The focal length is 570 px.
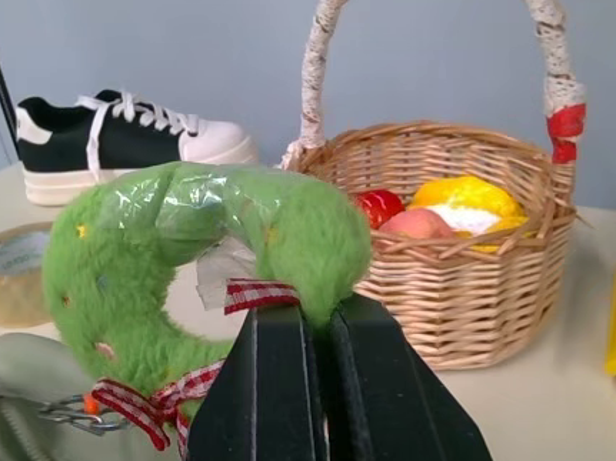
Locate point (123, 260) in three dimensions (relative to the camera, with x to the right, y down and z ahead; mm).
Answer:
(-37, 6, 112)

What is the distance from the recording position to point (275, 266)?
0.317 feet

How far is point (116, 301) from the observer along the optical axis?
113 mm

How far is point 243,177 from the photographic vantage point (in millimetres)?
108

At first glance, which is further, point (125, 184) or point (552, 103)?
point (552, 103)

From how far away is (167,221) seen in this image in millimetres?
110

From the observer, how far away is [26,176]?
59.8cm

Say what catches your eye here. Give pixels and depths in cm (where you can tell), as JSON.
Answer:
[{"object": "fuzzy lime-green plush ring keychain", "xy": [186, 267]}, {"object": "green plush keychain", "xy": [129, 276], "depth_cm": 11.2}]

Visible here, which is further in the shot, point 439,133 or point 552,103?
point 439,133

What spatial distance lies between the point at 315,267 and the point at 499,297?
0.28 metres

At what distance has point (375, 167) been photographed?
0.49m

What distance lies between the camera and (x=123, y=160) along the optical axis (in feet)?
1.93

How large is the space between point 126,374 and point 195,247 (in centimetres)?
3.1

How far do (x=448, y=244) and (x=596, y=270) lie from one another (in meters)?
0.21

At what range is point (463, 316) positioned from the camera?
342 mm

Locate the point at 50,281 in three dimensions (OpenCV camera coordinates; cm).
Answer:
(-5.4, 1.1, 11.3)

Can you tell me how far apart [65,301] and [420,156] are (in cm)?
40.8

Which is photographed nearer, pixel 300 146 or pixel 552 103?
pixel 552 103
